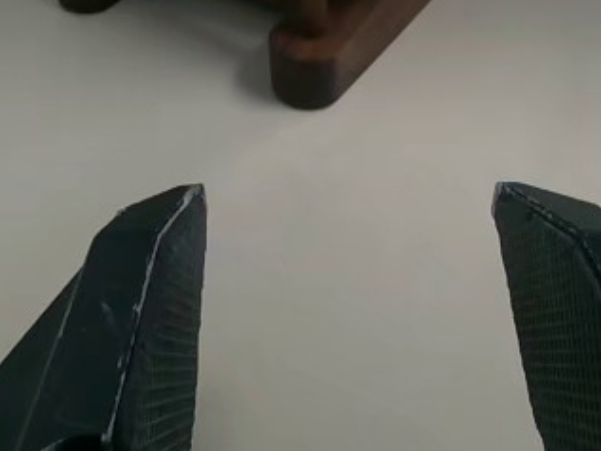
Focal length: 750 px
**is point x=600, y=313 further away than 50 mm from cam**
Yes

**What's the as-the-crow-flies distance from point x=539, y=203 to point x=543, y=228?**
6 mm

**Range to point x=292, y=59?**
217 mm

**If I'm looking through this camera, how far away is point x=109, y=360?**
65 mm

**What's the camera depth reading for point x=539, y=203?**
92 mm

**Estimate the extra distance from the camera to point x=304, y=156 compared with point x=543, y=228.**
130 mm

